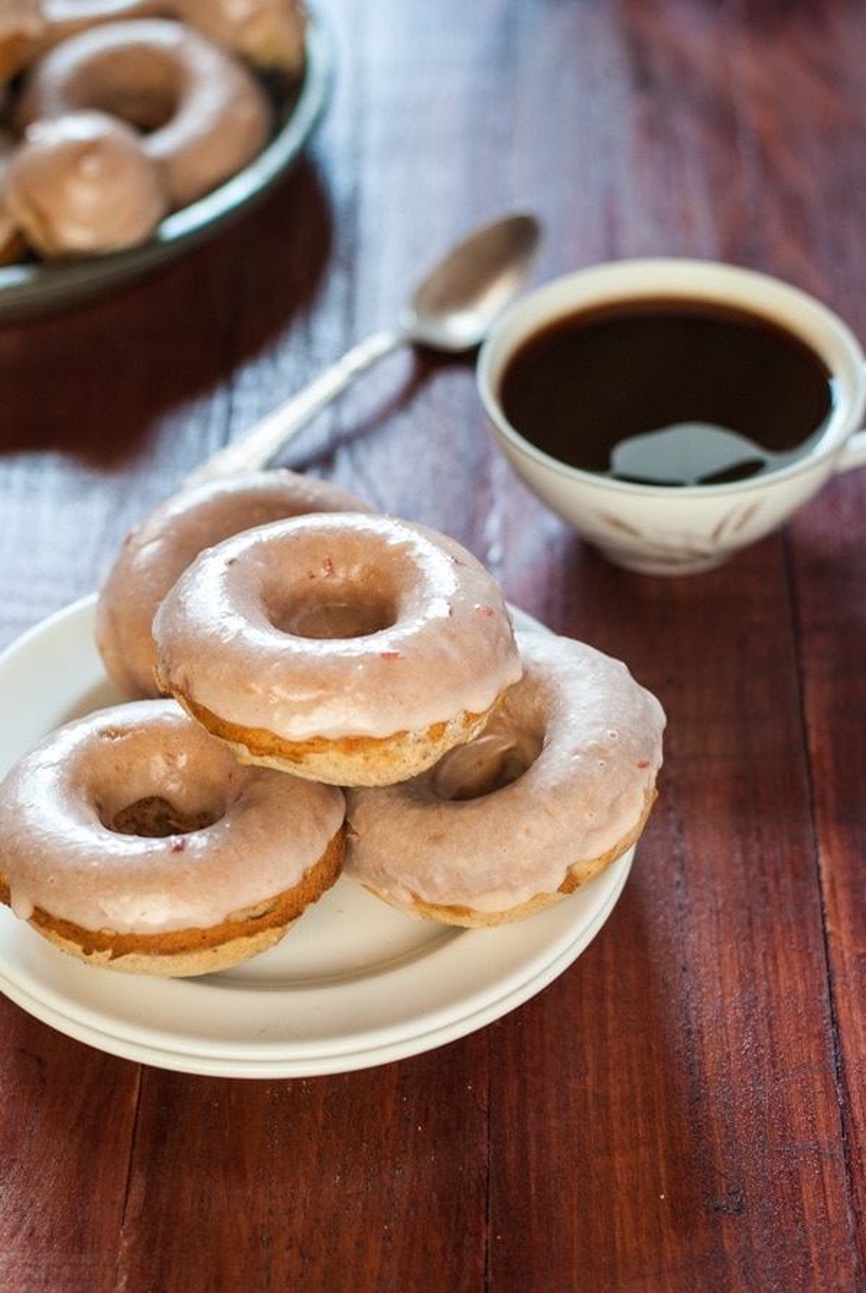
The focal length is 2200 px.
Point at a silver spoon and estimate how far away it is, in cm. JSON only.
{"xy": [420, 322], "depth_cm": 60.3}
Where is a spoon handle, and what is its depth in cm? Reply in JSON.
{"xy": [295, 411], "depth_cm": 56.3}
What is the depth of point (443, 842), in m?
0.424
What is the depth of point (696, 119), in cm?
69.8
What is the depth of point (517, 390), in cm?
53.1
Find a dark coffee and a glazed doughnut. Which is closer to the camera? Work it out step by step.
Dark coffee: pixel (661, 380), depth ≈ 53.4 cm
Glazed doughnut: pixel (338, 645), depth ≈ 41.3 cm
Comparison: 41.3 < 53.4
Closer: glazed doughnut
